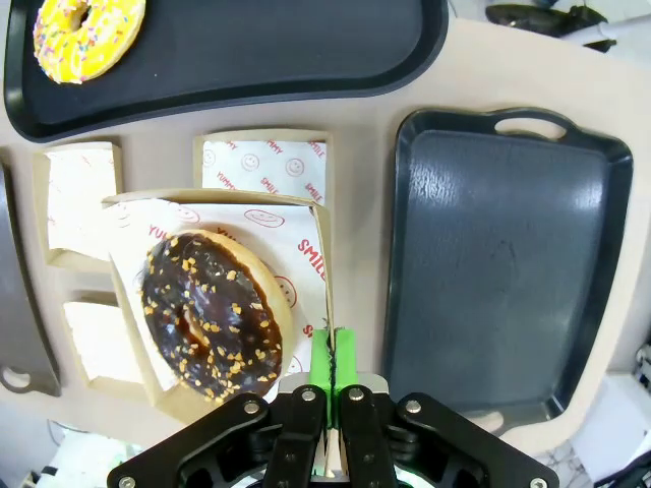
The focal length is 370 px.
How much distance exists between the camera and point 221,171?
351 mm

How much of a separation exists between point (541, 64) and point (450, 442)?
383 millimetres

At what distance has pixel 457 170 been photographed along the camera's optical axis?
1.130 feet

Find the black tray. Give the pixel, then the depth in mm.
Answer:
(508, 284), 382 mm

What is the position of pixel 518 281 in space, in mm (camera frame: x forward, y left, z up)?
(381, -213, -33)

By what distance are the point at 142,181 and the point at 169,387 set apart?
9.98 inches

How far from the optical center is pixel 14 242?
0.371 metres

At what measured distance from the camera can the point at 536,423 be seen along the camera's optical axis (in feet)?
1.399

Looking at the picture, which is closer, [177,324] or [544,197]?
[177,324]

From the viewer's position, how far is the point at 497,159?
33.9 cm

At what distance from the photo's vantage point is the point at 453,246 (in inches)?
14.54

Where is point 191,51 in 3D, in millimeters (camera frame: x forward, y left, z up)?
(303, 134, 194)

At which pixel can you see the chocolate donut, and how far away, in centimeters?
[214,310], 14.1 centimeters

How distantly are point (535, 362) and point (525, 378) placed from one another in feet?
0.090

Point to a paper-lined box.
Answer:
[219, 194]

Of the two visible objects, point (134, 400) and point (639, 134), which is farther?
point (134, 400)

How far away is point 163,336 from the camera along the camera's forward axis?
0.153m

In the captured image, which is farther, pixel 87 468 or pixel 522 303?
pixel 87 468

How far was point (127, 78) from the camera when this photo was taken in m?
0.313

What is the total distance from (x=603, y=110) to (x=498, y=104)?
14.3 cm
